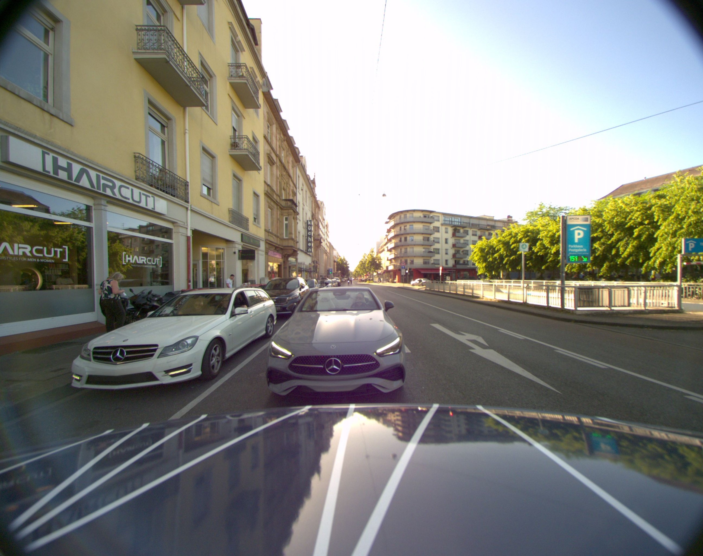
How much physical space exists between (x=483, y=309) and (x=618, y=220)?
15785 mm

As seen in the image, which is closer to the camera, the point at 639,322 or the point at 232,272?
the point at 639,322

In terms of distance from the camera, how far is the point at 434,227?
63.2m

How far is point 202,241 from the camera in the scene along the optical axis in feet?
43.8

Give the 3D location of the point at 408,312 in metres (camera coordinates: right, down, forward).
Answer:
(2.65, 1.48, 11.75)

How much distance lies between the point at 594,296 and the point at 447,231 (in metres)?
59.4

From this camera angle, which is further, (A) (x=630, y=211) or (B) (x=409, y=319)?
(A) (x=630, y=211)

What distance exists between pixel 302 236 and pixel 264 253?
15609 mm

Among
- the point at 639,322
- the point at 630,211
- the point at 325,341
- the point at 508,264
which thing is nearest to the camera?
the point at 325,341

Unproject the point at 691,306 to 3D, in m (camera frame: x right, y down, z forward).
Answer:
(16.32, 1.25, 11.89)

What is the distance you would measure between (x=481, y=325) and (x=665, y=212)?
1741cm

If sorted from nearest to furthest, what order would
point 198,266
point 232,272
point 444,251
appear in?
point 198,266
point 232,272
point 444,251

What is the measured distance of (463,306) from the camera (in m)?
14.1

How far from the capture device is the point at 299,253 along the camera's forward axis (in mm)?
31354

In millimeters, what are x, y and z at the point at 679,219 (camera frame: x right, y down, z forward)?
(18189, -3385, 13748)

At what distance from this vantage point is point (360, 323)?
3.92m

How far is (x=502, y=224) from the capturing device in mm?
73722

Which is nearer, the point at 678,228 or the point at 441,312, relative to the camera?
the point at 441,312

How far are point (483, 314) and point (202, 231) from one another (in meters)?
13.2

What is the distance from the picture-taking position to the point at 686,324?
780 centimetres

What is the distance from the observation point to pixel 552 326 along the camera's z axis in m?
8.64

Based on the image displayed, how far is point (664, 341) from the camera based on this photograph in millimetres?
6492

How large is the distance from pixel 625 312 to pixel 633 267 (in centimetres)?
1308
